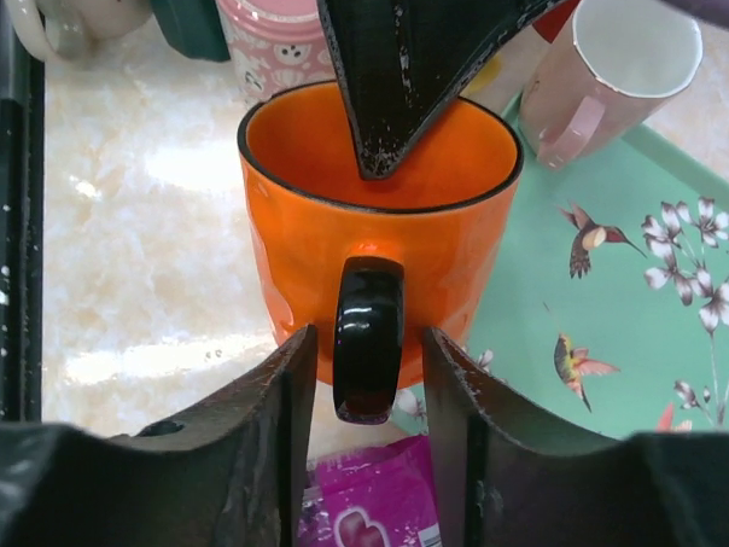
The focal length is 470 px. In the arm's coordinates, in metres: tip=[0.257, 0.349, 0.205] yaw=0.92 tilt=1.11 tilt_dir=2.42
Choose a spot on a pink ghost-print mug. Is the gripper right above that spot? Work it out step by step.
Pink ghost-print mug: pixel (274, 33)
Going straight down, the gripper lands at: (370, 339)
Gap right in the image ~ -0.043 m
Gap up in the image ~ 0.169 m
Image right, in the arm's axes = (cos(yaw), sin(yaw)) = (cos(0.92), sin(0.92)) = (0.606, 0.796)
Image up, in the arm's axes = (-sin(yaw), cos(yaw)) = (-0.796, 0.606)
Move = gap right * image right + gap up * image up = -0.043 * (0.606, 0.796) + 0.169 * (-0.796, 0.606) = (-0.161, 0.068) m
New position = tip + move = (0.257, 0.349) + (-0.161, 0.068) = (0.096, 0.417) m
Distance to move = sqrt((-0.161)**2 + 0.068**2) = 0.175 m
Lined up (within 0.02 m)? 0.175 >= 0.02, so no
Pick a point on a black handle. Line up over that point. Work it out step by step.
Black handle: pixel (371, 302)
Going straight down, the gripper lands at: (370, 339)
Gap right in the image ~ -0.004 m
Gap up in the image ~ 0.006 m
Image right, in the arm's axes = (cos(yaw), sin(yaw)) = (cos(0.92), sin(0.92)) = (0.606, 0.796)
Image up, in the arm's axes = (-sin(yaw), cos(yaw)) = (-0.796, 0.606)
Move = gap right * image right + gap up * image up = -0.004 * (0.606, 0.796) + 0.006 * (-0.796, 0.606) = (-0.007, 0.000) m
New position = tip + move = (0.257, 0.349) + (-0.007, 0.000) = (0.250, 0.349) m
Distance to move = sqrt((-0.007)**2 + 0.000**2) = 0.007 m
Lined up to begin with (within 0.02 m)? 0.007 < 0.02, so yes
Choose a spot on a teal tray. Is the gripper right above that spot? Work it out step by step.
Teal tray: pixel (665, 356)
Going straight down, the gripper lands at: (370, 339)
Gap right in the image ~ 0.253 m
Gap up in the image ~ 0.008 m (as if seen from straight overhead; perspective puts the point's pixel below the landing spot)
Image right, in the arm's axes = (cos(yaw), sin(yaw)) = (cos(0.92), sin(0.92)) = (0.606, 0.796)
Image up, in the arm's axes = (-sin(yaw), cos(yaw)) = (-0.796, 0.606)
Move = gap right * image right + gap up * image up = 0.253 * (0.606, 0.796) + 0.008 * (-0.796, 0.606) = (0.147, 0.206) m
New position = tip + move = (0.257, 0.349) + (0.147, 0.206) = (0.404, 0.555) m
Distance to move = sqrt(0.147**2 + 0.206**2) = 0.253 m
Lined up (within 0.02 m)? 0.253 >= 0.02, so no
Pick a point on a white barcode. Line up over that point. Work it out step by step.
White barcode: pixel (429, 536)
Going straight down, the gripper lands at: (370, 339)
Gap right in the image ~ 0.052 m
Gap up in the image ~ -0.096 m
Image right, in the arm's axes = (cos(yaw), sin(yaw)) = (cos(0.92), sin(0.92)) = (0.606, 0.796)
Image up, in the arm's axes = (-sin(yaw), cos(yaw)) = (-0.796, 0.606)
Move = gap right * image right + gap up * image up = 0.052 * (0.606, 0.796) + (-0.096) * (-0.796, 0.606) = (0.108, -0.017) m
New position = tip + move = (0.257, 0.349) + (0.108, -0.017) = (0.365, 0.332) m
Distance to move = sqrt(0.108**2 + (-0.017)**2) = 0.109 m
Lined up to begin with (within 0.02 m)? 0.109 >= 0.02, so no
